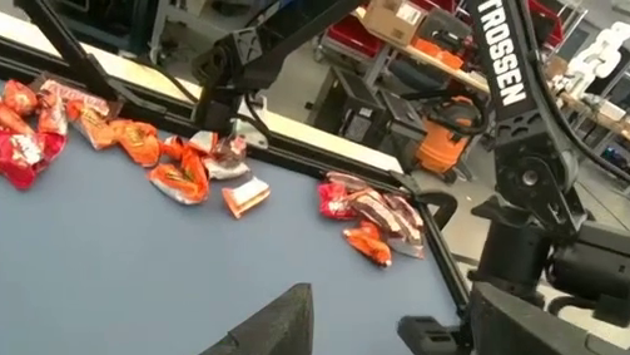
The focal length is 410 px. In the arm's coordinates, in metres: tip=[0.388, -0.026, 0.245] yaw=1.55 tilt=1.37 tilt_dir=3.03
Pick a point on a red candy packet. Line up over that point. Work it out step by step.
Red candy packet: pixel (21, 154)
Going straight down, the gripper lands: below the image
Offset right in the image ≈ -0.265 m
Offset up in the image ≈ 0.275 m
Image right, in the arm's axes = (cos(yaw), sin(yaw)) = (cos(1.55), sin(1.55)) = (0.021, 1.000)
Image up, in the arm's axes = (-sin(yaw), cos(yaw)) = (-1.000, 0.021)
Move = offset right · image right + offset up · image up = -0.265 · (0.021, 1.000) + 0.275 · (-1.000, 0.021) = (-0.281, -0.259) m
Goal = tip + move = (0.388, -0.026) + (-0.281, -0.259) = (0.107, -0.285) m
Length of the move = √((-0.281)² + (-0.259)²) = 0.382 m
Lined up to begin with (within 0.02 m)? 0.382 ≥ 0.02, so no
